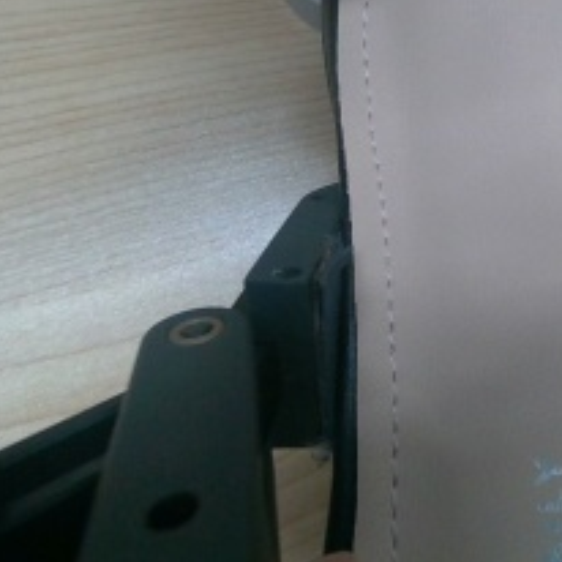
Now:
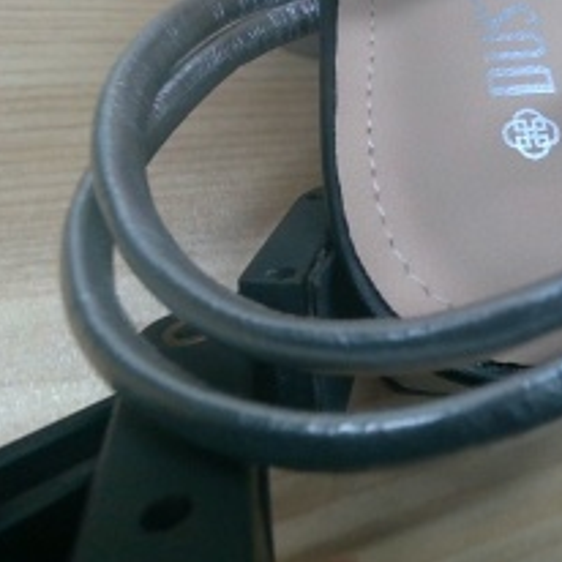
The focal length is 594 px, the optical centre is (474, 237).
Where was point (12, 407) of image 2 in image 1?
hidden
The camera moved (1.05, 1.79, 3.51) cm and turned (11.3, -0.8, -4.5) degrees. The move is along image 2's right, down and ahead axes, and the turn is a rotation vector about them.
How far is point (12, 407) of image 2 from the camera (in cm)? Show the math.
Same point in image 1: hidden, so can't triangulate
Estimated depth ≈ 9.7 cm
